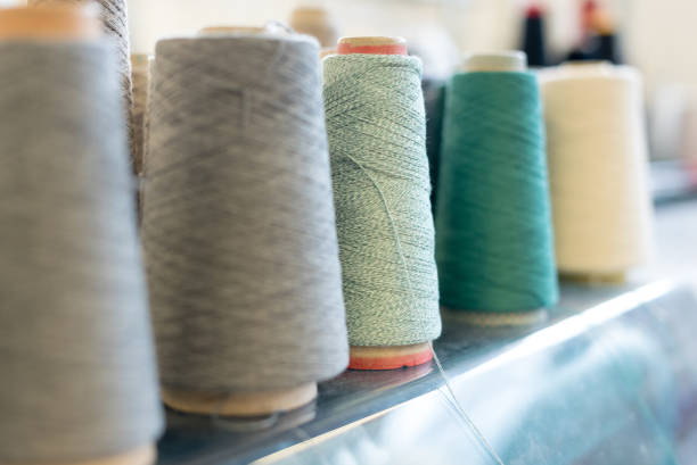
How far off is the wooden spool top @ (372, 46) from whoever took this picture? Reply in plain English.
Around 23.5 inches.
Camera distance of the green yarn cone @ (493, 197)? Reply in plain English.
27.6 inches from the camera.
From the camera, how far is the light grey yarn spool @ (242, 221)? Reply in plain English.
Roughly 19.9 inches from the viewpoint.
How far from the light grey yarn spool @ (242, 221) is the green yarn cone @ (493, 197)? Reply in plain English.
Somewhere around 9.4 inches.
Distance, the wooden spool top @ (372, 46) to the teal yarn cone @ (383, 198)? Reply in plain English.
3.1 inches or so.
